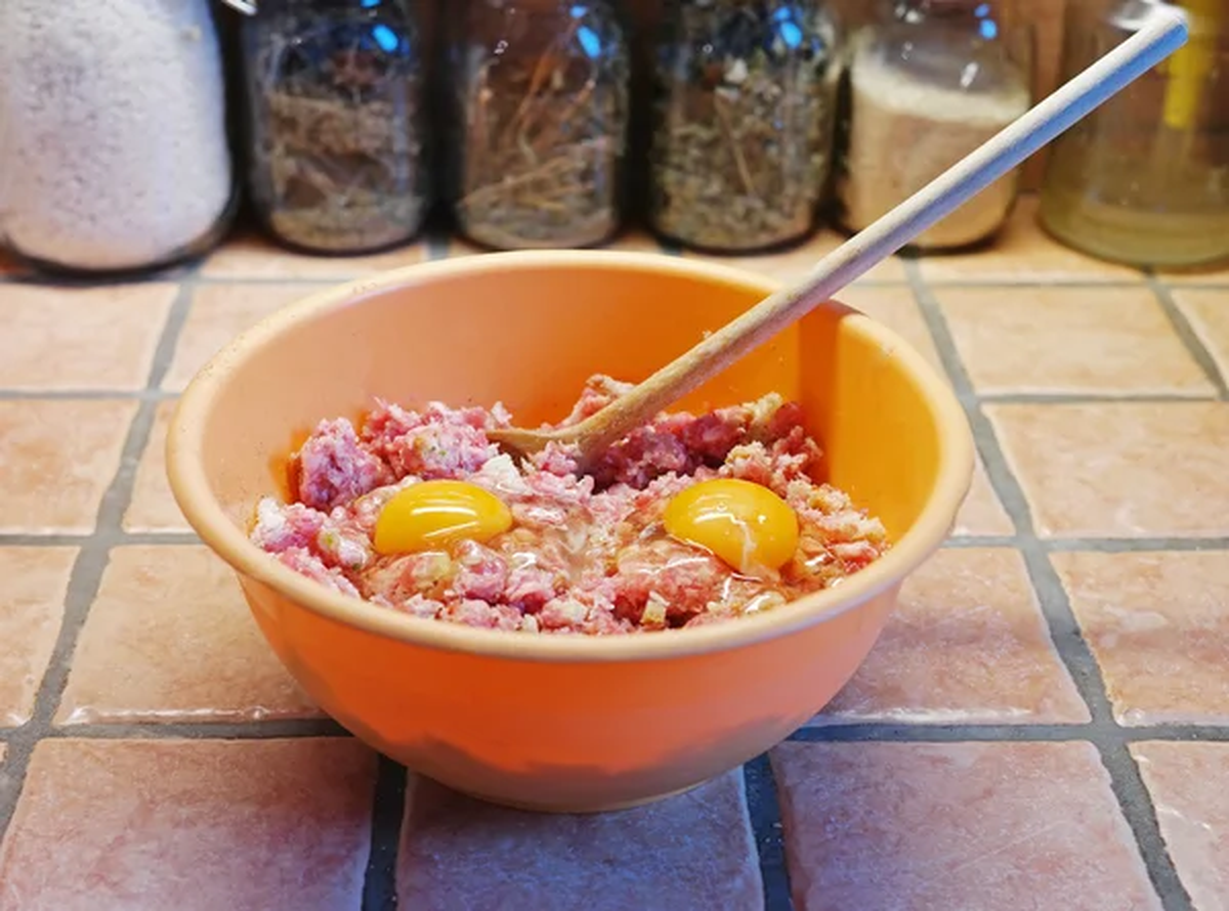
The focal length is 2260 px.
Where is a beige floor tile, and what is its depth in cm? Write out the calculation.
Pixel: (1070, 342)
Endpoints: (949, 326), (1197, 363)
Span in the image = √((1197 - 949)² + (363 - 326)²) = 251 px
Physical span ≈ 10.7 cm
Depth = focal length · physical span / span in the image = 2260 · 10.7 / 251 = 96.3 cm
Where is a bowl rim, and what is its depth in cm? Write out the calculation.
Pixel: (541, 643)
Endpoints: (166, 459), (959, 496)
Span in the image = √((959 - 166)² + (496 - 459)²) = 794 px
Physical span ≈ 21.6 cm
Depth = focal length · physical span / span in the image = 2260 · 21.6 / 794 = 61.5 cm
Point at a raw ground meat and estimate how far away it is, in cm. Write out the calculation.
Pixel: (560, 518)
Endpoints: (259, 512), (879, 525)
Span in the image = √((879 - 259)² + (525 - 512)²) = 620 px
Physical span ≈ 19.4 cm
Depth = focal length · physical span / span in the image = 2260 · 19.4 / 620 = 70.7 cm
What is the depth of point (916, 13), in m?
1.029
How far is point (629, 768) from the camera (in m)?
0.627
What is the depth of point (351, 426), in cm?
73.7
